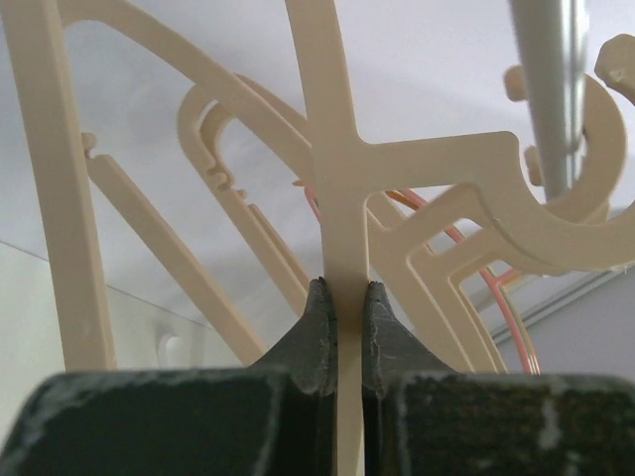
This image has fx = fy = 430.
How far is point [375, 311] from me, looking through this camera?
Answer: 4.3 inches
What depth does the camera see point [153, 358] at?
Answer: 25.1 inches
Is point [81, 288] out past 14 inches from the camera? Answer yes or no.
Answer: No
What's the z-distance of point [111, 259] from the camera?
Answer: 24.2 inches
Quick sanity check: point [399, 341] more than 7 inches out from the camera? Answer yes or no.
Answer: No
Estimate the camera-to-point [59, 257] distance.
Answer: 6.2 inches
